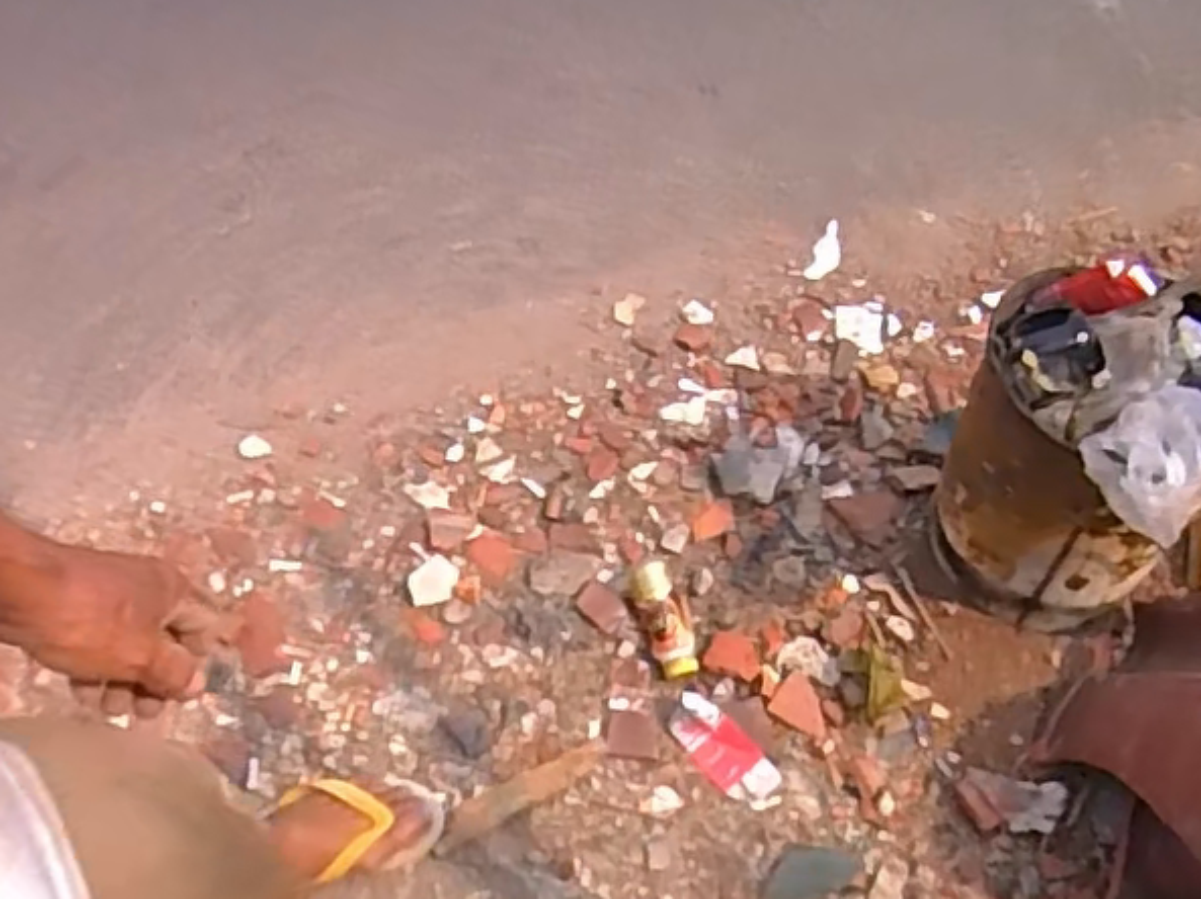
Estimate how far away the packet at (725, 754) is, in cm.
125.5
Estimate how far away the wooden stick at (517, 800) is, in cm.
122.5
